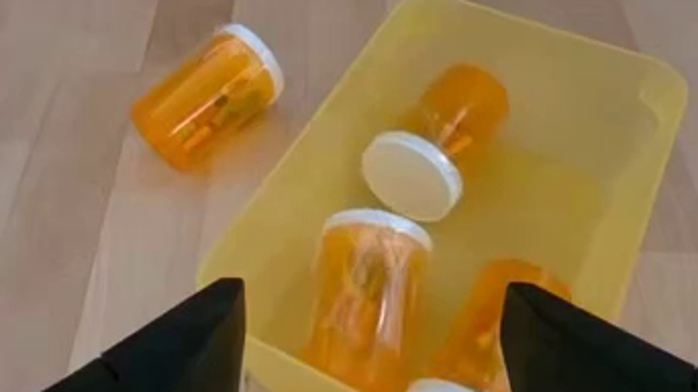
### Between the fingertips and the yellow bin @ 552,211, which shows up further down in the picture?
The fingertips are further down in the picture.

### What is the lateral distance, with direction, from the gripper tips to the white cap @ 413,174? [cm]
Looks like 3.0 centimeters to the right.

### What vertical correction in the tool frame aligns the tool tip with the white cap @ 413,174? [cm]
For the arm to point straight at the white cap @ 413,174, its up/down shift in the gripper's own frame is 2.8 centimeters down.

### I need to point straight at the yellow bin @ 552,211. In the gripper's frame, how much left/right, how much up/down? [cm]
You'd move 10.0 centimeters to the right and 5.5 centimeters down.

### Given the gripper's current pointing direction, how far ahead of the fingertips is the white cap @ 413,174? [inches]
6.6 inches in the pointing direction.

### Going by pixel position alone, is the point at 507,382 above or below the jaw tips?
The point at 507,382 appears below the jaw tips in the photo.

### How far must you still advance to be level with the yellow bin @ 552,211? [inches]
Approximately 7.6 inches.

